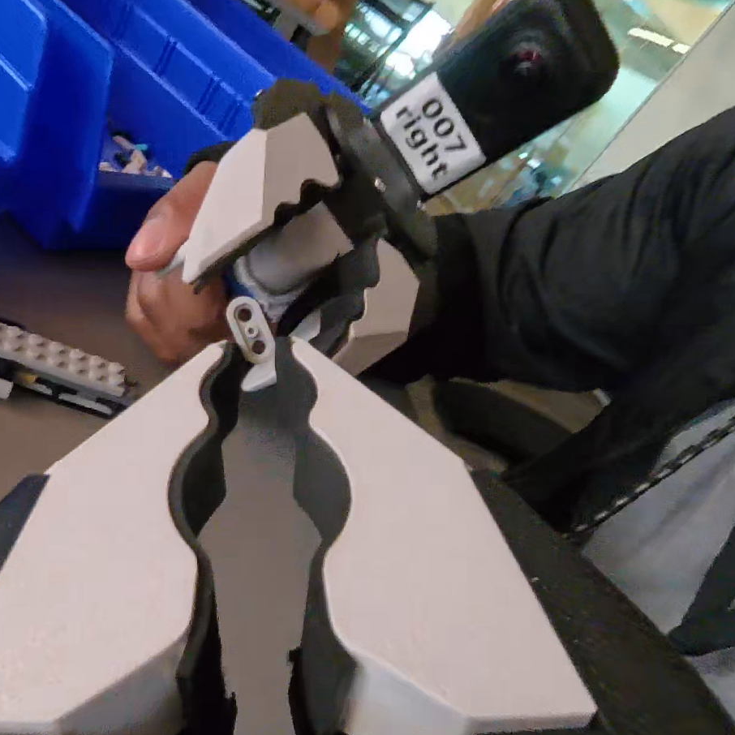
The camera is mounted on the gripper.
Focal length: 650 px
* **point column 41, row 605 vs point column 658, row 388 farther:** point column 658, row 388
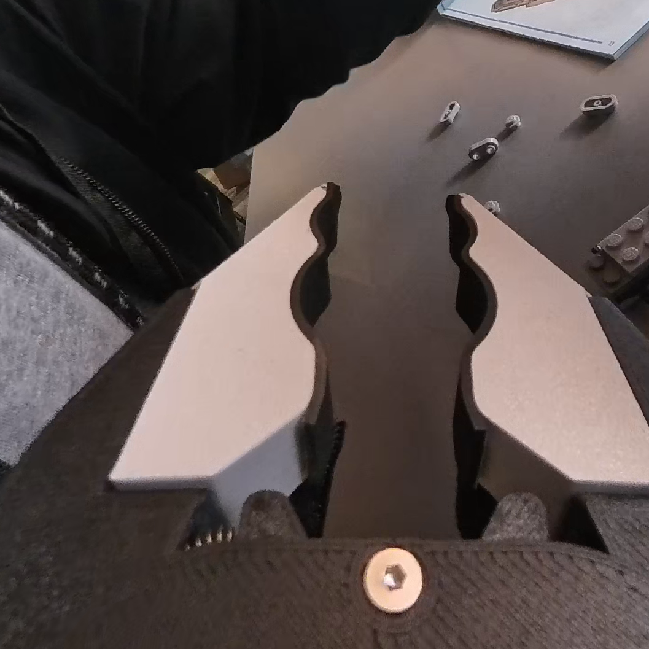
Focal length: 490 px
* **point column 415, row 340 vs point column 637, row 382 farther:** point column 415, row 340
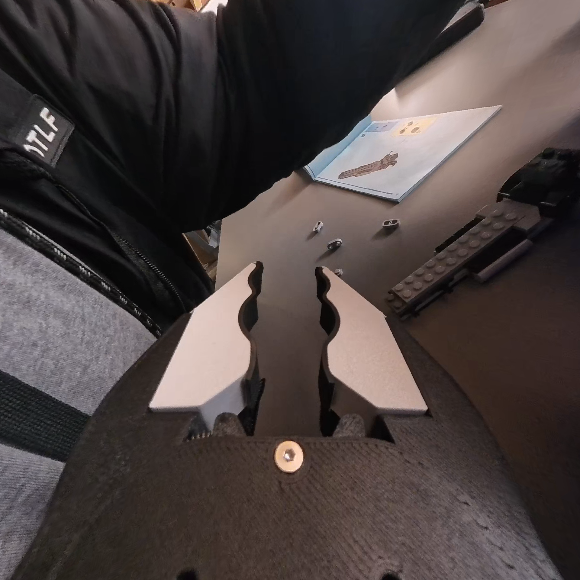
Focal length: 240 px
* **the dark table located at column 470, row 376 vs the open instruction booklet located at column 408, row 150 farther:** open instruction booklet
